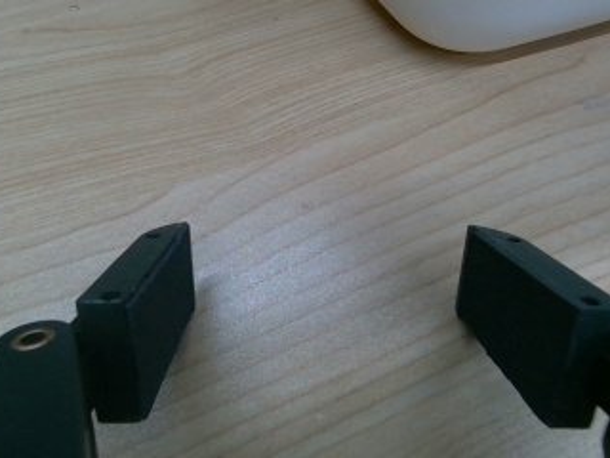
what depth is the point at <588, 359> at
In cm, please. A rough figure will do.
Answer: Roughly 6 cm
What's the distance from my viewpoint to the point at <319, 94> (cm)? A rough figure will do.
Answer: Roughly 14 cm
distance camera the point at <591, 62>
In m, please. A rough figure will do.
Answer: Roughly 0.16 m
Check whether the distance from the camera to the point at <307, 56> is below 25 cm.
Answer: Yes
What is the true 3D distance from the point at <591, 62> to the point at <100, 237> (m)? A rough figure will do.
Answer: Roughly 0.18 m
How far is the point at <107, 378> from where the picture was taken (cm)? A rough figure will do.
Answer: Roughly 6 cm
